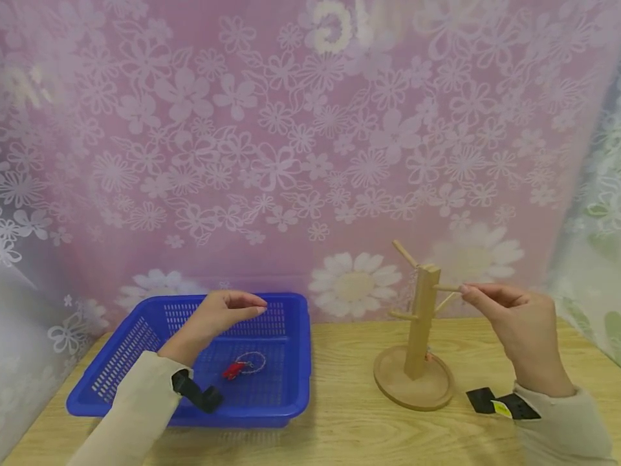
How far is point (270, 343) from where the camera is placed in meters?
0.63

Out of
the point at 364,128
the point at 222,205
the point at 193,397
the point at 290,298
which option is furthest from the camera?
the point at 290,298

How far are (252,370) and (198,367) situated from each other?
0.345 ft

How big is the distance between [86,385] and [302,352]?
32.8cm

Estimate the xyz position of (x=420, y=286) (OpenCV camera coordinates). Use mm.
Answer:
(153, 83, 449)

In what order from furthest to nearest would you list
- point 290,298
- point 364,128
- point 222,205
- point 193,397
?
point 290,298
point 222,205
point 364,128
point 193,397

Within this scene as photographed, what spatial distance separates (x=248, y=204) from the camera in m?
0.52

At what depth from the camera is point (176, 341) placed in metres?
0.36

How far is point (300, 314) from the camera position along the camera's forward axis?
56.8cm

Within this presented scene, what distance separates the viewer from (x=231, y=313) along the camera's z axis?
1.350 ft

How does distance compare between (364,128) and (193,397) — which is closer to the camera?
(193,397)

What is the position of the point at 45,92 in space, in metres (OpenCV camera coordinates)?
(-0.370, -0.218, 0.404)

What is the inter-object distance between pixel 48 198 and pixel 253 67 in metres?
0.42

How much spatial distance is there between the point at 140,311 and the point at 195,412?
27.3cm

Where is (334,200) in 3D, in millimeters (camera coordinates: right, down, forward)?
(40, -60, 524)

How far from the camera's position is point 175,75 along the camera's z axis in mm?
395

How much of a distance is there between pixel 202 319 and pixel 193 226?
21.6cm

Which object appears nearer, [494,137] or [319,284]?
[494,137]

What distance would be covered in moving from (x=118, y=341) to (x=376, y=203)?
20.51 inches

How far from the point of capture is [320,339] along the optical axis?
65.4cm

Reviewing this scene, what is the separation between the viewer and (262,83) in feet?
1.37

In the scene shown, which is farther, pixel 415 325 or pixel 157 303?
pixel 157 303

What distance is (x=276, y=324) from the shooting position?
62.9cm
